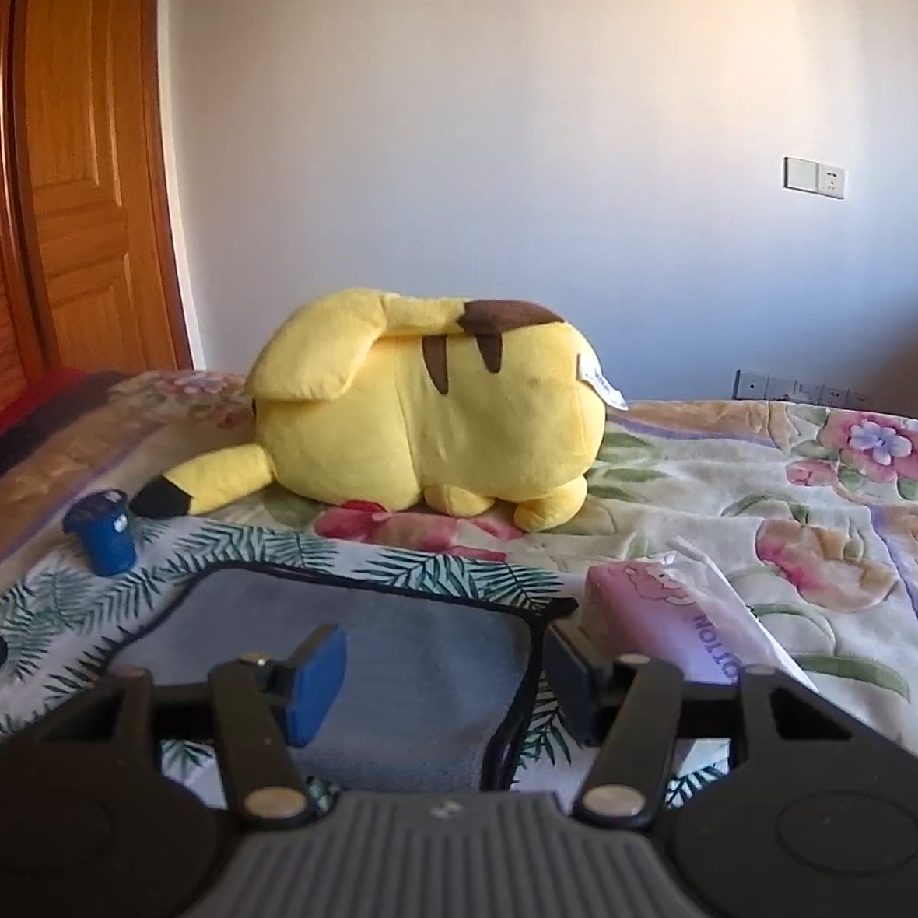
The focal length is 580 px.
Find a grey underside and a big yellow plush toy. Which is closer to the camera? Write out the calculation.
Grey underside: pixel (434, 674), depth: about 36.4 cm
Big yellow plush toy: pixel (390, 401), depth: about 55.5 cm
Depths: 36.4 < 55.5
Closer: grey underside
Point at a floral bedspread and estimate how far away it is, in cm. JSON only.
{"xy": [832, 516], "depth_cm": 53.0}
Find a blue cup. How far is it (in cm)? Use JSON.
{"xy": [96, 520], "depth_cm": 44.3}
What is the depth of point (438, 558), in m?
0.48
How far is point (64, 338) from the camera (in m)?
1.26
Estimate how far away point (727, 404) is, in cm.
72.7
